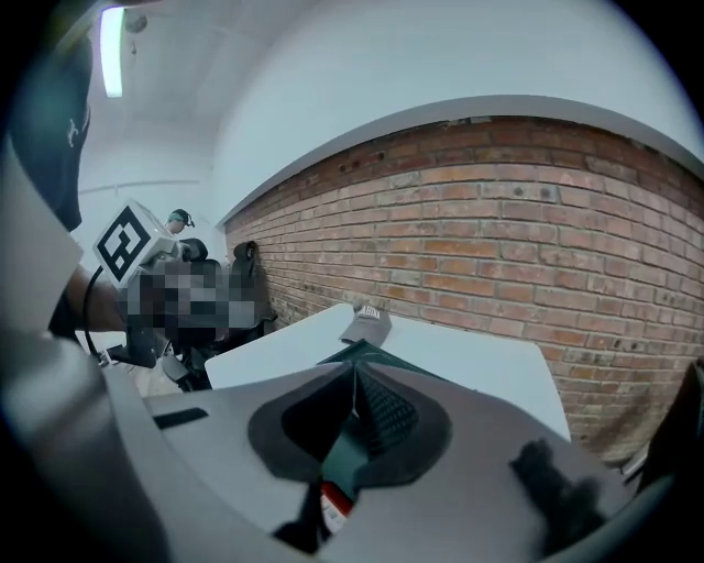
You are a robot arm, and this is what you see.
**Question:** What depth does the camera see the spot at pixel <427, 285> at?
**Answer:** 0.552 m

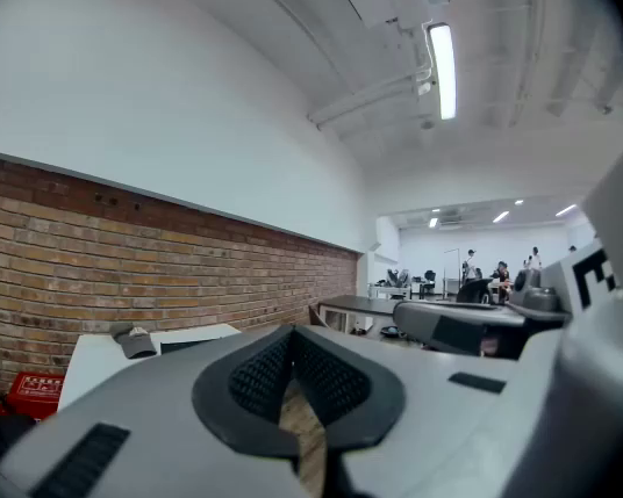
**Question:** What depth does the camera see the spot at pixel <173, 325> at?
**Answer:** 0.729 m

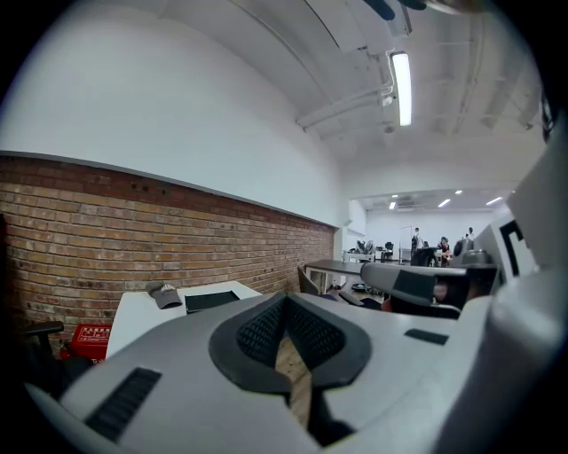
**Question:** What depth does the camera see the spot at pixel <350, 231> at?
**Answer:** 4.508 m

